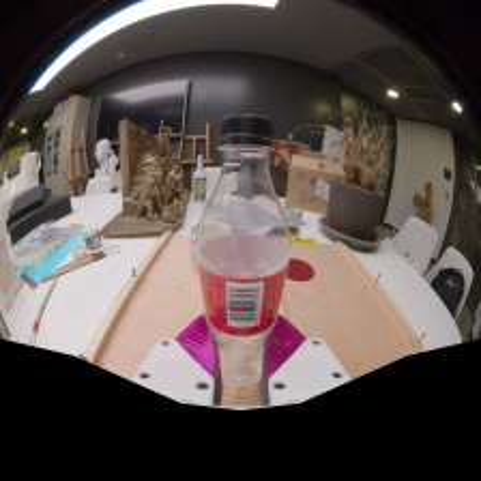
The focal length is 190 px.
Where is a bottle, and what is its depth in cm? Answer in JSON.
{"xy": [243, 245], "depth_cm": 7.9}
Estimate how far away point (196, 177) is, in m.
0.80
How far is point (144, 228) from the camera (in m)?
0.50
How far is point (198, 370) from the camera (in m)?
0.07
